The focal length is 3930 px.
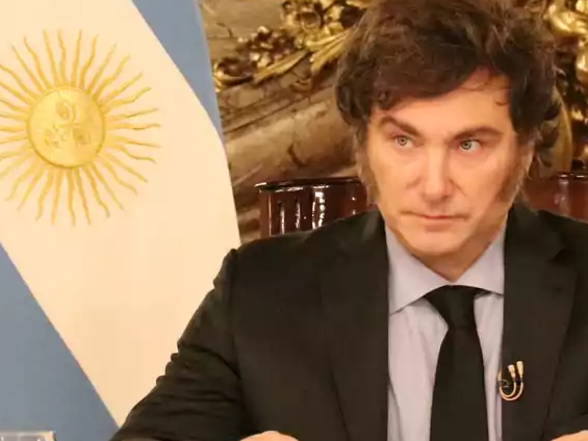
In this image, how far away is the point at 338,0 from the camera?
8.24 metres

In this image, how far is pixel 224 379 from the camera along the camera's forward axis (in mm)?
4658

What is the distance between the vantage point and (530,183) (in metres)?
5.09

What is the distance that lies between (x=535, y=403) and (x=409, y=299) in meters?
0.26

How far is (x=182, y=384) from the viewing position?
4.64m

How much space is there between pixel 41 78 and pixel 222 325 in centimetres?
197

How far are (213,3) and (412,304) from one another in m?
3.74

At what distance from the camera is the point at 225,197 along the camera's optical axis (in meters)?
6.67

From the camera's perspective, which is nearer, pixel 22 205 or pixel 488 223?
pixel 488 223

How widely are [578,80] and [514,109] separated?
10.9 feet

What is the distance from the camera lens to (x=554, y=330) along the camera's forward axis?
15.0 ft

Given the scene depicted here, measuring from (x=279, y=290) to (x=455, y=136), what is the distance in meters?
0.34

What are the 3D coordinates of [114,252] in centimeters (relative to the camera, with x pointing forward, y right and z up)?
(662, -30, -5)

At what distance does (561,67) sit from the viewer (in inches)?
314

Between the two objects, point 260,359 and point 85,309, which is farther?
point 85,309

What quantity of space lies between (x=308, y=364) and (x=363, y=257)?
0.19 meters

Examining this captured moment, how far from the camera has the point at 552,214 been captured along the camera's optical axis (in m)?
4.93

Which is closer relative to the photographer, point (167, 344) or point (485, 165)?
point (485, 165)

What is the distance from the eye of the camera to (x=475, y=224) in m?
4.58

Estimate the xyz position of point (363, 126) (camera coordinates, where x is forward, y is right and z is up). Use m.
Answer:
(4.69, 0.08, 0.11)

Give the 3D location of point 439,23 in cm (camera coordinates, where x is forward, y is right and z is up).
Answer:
(459, 17, 23)
